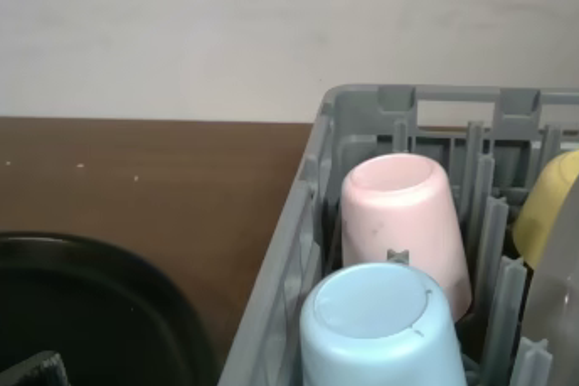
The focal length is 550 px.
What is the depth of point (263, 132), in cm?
61.2
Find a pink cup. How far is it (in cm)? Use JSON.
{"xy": [396, 208], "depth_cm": 27.5}
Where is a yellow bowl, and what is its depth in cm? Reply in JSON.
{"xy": [531, 228], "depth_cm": 32.2}
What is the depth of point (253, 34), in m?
0.590
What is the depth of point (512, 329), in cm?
26.2
